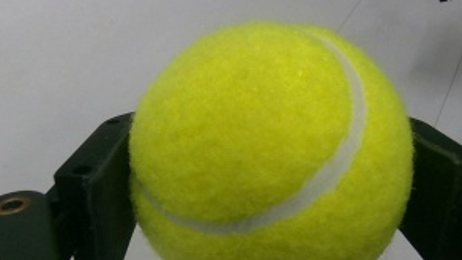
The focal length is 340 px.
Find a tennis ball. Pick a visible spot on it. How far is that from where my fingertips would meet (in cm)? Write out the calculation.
Where the fingertips would meet: at (253, 150), depth ≈ 10.8 cm
Tennis ball: at (271, 139), depth ≈ 6.3 cm
Forward = object depth - fingertip depth = 6.3 - 10.8 = -4.5 cm
Right of the fingertips ≈ 0.2 cm
Down from the fingertips ≈ 0.0 cm
Total distance = sqrt(forward^2 + right^2 + down^2) = sqrt((-4.5)^2 + 0.2^2 + 0.0^2) = 4.5 cm
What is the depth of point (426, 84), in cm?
25.3
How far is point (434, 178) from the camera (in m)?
0.09
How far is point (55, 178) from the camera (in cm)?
7.5
